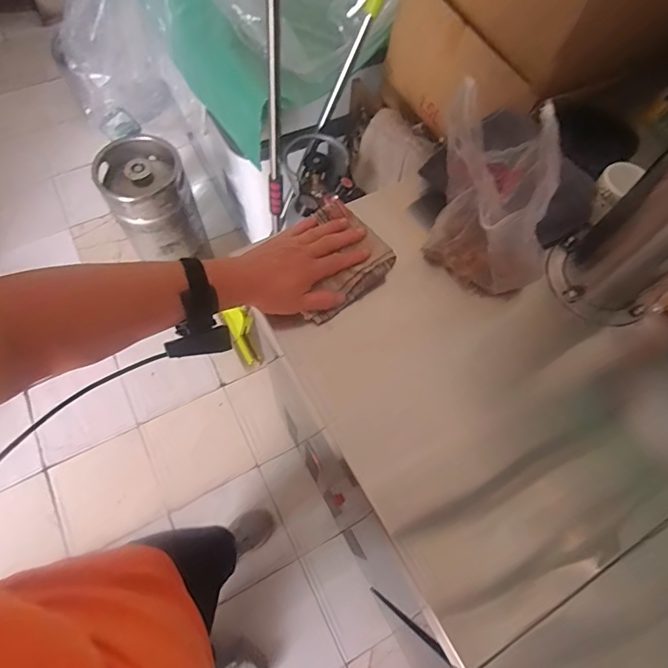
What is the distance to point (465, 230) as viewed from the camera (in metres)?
0.543

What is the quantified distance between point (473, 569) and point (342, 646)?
425mm

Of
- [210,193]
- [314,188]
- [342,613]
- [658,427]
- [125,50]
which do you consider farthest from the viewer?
[210,193]

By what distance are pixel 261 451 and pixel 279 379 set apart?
0.773 feet

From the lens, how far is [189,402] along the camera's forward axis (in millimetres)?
1417

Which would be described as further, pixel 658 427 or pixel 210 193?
pixel 210 193

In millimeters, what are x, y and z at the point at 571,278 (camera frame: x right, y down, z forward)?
(310, -73, 576)

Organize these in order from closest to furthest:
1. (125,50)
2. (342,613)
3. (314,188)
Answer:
(314,188) → (342,613) → (125,50)

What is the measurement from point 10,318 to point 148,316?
0.353 feet

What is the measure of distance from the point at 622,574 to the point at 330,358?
924 mm

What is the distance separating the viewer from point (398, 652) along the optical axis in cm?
115.6

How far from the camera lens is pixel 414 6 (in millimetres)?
880

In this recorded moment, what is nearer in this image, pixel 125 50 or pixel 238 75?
pixel 238 75

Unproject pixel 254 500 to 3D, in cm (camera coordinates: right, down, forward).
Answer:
(-23.4, 49.2, 130.2)

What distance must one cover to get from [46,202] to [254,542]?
5.180 feet

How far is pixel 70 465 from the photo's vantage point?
1.298 m

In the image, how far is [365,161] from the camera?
3.256ft

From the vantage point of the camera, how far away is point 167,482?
1.332 metres

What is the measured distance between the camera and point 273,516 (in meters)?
1.277

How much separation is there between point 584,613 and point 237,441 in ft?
3.272

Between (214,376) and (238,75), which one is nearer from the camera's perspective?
(238,75)

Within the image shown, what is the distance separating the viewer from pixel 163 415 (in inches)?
54.78

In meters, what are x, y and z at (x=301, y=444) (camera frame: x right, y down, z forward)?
(-0.102, 0.348, 1.384)
